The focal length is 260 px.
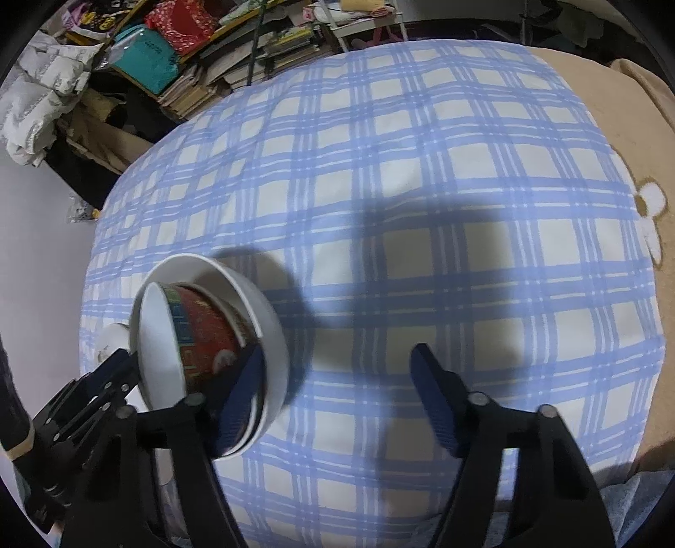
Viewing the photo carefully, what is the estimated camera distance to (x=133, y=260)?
25.8 centimetres

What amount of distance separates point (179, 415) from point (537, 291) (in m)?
0.18

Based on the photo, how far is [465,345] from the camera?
12.8 cm

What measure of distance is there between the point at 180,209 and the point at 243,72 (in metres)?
0.81

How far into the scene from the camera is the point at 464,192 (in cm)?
14.1

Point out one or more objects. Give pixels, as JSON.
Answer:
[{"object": "tan blanket", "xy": [625, 106]}]

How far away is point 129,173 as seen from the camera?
1.205 ft

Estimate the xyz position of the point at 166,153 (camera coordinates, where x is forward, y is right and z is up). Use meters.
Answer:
(0.305, -0.264, 0.195)

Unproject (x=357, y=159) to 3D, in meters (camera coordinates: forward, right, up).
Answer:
(0.180, 0.015, 0.089)

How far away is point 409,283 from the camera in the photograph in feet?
0.49

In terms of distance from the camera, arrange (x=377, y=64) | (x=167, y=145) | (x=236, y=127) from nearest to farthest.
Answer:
1. (x=377, y=64)
2. (x=236, y=127)
3. (x=167, y=145)

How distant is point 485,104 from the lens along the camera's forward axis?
145mm

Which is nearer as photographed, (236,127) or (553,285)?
(553,285)

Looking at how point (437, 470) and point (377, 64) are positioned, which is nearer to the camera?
point (437, 470)

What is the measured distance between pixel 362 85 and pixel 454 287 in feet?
0.68

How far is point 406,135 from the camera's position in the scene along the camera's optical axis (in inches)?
6.62

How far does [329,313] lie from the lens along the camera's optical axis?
165mm

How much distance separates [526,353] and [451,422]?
82mm
